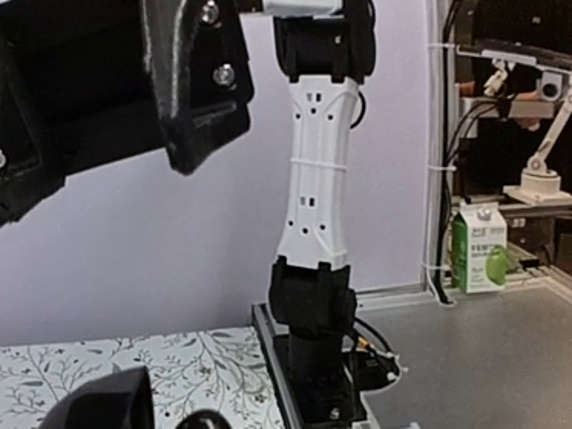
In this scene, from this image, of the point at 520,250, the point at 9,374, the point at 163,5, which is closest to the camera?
the point at 163,5

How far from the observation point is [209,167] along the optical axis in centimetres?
71.4

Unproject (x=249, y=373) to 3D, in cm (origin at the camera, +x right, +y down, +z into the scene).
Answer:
(-4.2, 19.1, 60.8)

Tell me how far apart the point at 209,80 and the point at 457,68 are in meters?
0.660

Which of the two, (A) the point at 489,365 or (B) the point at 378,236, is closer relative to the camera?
(A) the point at 489,365

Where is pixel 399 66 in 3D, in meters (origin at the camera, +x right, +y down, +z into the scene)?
(0.169, -0.216, 0.738)

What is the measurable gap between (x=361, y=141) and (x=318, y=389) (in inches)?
14.61

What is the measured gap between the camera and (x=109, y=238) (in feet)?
2.333

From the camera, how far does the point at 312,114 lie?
0.498m

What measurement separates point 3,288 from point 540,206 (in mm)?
1203

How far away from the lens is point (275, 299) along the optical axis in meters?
0.526

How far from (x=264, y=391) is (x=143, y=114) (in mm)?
464

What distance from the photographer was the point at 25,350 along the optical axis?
0.653 m

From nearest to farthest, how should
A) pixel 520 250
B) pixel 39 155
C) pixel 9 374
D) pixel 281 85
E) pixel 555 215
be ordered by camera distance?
pixel 39 155 < pixel 9 374 < pixel 281 85 < pixel 520 250 < pixel 555 215

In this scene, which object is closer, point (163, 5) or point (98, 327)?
point (163, 5)

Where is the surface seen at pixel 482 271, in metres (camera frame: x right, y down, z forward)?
(0.315, 0.086, 0.795)

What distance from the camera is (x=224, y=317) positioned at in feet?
2.533

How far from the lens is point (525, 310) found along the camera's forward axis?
0.745m

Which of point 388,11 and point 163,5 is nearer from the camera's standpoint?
point 163,5

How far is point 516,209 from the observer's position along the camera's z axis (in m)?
1.226

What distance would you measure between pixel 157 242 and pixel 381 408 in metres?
0.385

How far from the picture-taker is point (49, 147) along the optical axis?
163 millimetres

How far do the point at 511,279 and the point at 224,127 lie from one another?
32.75 inches
